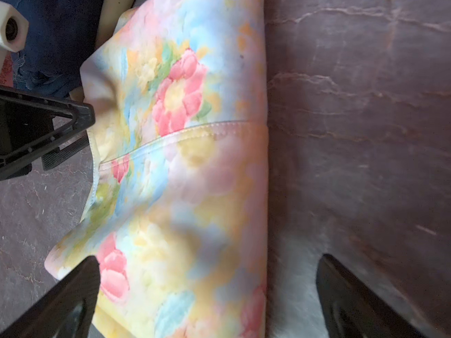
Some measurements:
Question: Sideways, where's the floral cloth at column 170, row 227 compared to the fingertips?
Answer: Left by 0.7 in

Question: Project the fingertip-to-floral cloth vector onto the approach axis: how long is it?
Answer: Roughly 0.9 in

